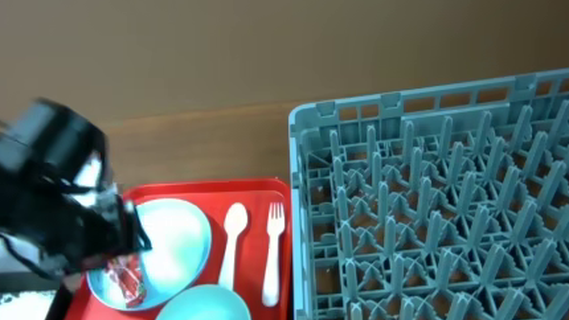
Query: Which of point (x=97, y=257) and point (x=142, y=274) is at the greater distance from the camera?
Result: point (x=142, y=274)
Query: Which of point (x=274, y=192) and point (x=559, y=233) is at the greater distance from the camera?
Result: point (x=274, y=192)
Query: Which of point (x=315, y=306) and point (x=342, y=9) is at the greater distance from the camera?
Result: point (x=342, y=9)
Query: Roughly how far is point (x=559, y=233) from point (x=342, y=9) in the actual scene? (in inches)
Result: about 17.6 inches
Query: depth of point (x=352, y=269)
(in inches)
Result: about 20.5 inches
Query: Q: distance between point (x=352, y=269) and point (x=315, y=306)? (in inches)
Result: about 2.6 inches
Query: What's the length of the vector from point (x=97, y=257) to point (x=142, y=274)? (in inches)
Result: about 5.4 inches
